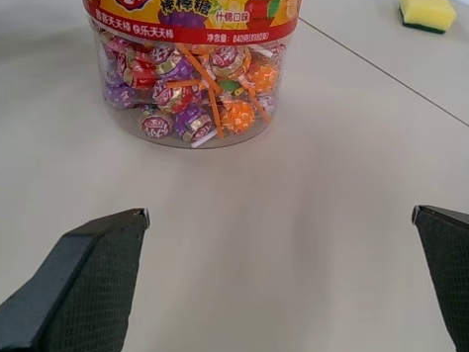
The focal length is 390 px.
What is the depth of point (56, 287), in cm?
6.2
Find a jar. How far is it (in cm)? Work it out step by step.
Position in the image: (193, 50)
Endpoints: (98, 54), (284, 54)
Apparent span = 284 - 98 = 186 px
Actual span ≈ 11.2 cm
Distance from the camera = focal length * actual span / apparent span = 390 * 11.2 / 186 = 23.5 cm
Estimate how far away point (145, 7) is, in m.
0.196
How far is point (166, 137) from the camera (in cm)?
25.0
